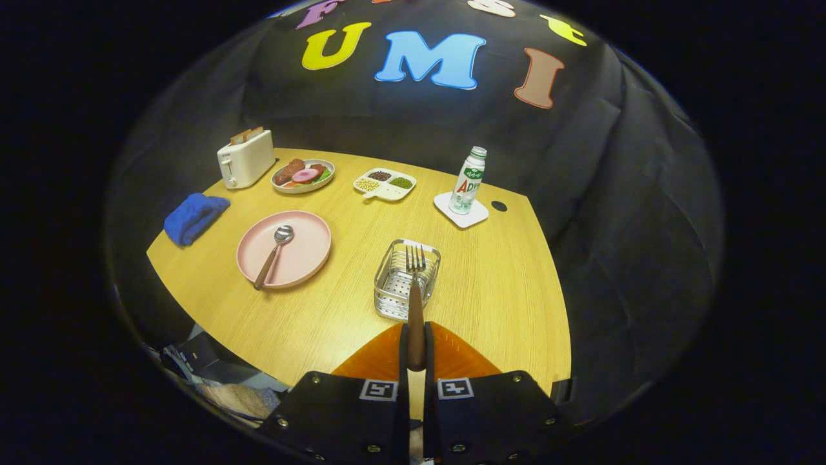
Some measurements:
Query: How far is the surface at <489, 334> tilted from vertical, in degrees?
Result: approximately 90 deg
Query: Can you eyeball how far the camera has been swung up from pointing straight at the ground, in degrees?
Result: approximately 48 deg
